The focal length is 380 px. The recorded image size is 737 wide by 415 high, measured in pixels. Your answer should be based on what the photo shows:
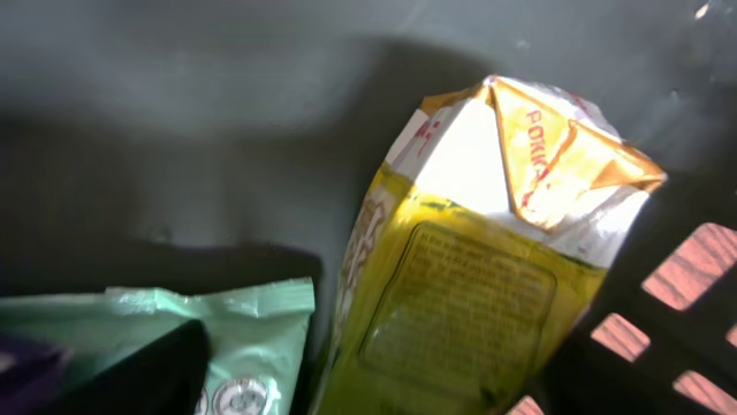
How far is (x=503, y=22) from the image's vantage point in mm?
103

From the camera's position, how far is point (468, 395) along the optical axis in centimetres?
6.9

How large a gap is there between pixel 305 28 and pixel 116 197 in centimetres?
7.0

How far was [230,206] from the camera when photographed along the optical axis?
108 millimetres

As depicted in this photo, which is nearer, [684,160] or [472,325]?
[472,325]

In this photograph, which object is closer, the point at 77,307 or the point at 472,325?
the point at 472,325

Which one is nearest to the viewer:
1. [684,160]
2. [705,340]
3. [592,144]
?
[592,144]

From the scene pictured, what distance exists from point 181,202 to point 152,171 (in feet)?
0.04

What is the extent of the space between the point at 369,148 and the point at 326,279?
0.04 meters

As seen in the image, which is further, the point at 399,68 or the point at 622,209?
the point at 399,68

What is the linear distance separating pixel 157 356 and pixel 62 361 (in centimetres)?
3.7

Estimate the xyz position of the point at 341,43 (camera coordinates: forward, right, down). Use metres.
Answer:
(0.100, -0.008, -0.044)

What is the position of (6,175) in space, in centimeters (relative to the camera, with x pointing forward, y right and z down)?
(9.8, -9.7, -0.9)

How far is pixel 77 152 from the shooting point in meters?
0.10

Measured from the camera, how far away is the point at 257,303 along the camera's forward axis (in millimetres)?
103

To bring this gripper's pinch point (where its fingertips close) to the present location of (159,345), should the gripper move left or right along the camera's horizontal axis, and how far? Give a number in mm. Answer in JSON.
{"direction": "left", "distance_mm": 44}

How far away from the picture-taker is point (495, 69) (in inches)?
4.17

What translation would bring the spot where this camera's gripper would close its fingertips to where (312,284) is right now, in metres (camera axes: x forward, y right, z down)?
(0.013, -0.016, -0.012)

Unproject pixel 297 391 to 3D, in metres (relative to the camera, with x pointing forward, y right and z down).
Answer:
(0.117, -0.023, 0.057)

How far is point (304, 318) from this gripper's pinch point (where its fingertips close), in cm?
2.1

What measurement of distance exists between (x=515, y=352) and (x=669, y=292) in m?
0.07

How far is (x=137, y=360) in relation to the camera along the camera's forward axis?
2.84 inches

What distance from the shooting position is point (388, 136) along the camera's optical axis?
0.11 m

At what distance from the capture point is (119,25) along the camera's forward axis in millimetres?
93

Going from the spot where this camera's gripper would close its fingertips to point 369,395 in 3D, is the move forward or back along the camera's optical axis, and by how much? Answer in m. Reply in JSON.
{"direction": "back", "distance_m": 0.026}

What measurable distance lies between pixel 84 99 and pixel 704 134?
0.18 m

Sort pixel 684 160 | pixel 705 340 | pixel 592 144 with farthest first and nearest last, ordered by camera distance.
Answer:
pixel 684 160
pixel 705 340
pixel 592 144
